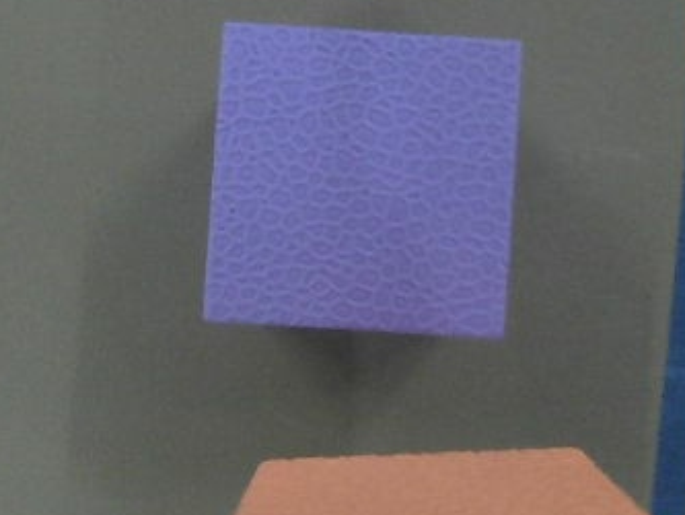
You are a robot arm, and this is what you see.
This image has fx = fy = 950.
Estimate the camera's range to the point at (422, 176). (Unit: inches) 7.4 in.
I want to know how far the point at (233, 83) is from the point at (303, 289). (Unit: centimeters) 4.3 cm.
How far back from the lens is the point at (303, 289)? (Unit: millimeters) 190 mm.
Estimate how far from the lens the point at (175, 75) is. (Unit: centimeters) 25.0 cm.
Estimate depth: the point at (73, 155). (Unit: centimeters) 25.2 cm.
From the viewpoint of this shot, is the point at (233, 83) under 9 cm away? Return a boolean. False
